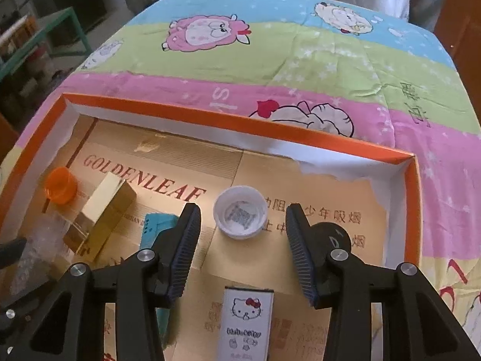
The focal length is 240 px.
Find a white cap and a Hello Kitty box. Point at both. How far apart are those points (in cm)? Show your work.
White cap: at (240, 216), depth ≈ 13.4 cm
Hello Kitty box: at (244, 335), depth ≈ 8.9 cm
Gap across the image ≈ 5.1 cm
Depth gap = 13.4 − 8.9 = 4.5 cm
Straight-line distance = √(gap across the image² + depth gap²) = √(5.1² + 4.5²) = 6.8 cm
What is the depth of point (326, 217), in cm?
13.4
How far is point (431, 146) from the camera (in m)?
0.162
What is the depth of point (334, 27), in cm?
27.3
